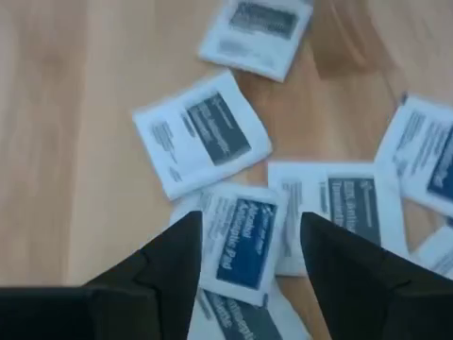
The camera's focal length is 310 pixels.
- Select right or left: where is the white alcohol wipe packet at 202,132 relative to the gripper jaws in the photo?
A: right
B: left
- B
- Alignment check: must the small packet at 447,149 move left or right in the picture to be in line with the fixed gripper?
A: left
B: right
- A
- To reach the alcohol pad packet at 243,209, which way would the small packet at 447,149 need to slide across the image, right or left?
A: right
B: left
- B
